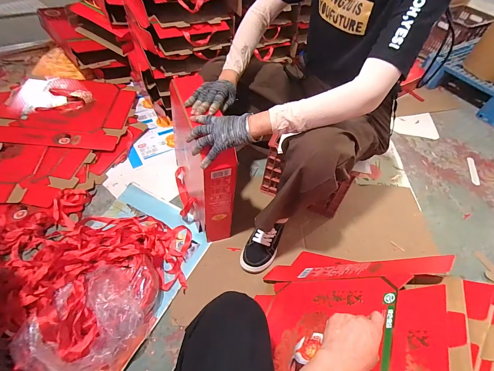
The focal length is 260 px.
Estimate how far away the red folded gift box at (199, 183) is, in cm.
82.9
